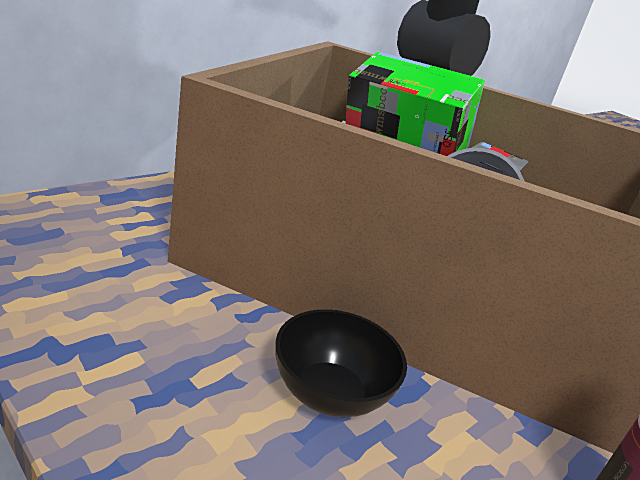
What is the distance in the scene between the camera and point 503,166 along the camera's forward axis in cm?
49.9

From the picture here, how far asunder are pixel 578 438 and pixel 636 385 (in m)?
0.063

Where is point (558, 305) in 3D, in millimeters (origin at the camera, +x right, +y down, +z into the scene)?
(163, 45, 380)

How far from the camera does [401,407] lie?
16.00 inches

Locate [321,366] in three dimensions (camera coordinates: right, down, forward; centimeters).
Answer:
(0.1, 9.6, 42.1)

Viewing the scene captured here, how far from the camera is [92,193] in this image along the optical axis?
0.588 m

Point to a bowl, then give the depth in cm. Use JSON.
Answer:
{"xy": [339, 362], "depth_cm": 42.7}

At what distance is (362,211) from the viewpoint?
41.0 cm

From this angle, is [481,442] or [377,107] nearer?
[481,442]

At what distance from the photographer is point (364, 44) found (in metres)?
1.042

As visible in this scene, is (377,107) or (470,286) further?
(377,107)

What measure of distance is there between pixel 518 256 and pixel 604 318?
6.9cm

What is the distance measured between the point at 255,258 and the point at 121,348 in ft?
0.416

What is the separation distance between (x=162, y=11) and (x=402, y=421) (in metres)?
0.628

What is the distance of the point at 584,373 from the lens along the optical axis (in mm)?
393

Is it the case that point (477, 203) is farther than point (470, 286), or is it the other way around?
point (470, 286)

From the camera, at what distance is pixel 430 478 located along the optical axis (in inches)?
14.05

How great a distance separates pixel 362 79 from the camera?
0.553 meters
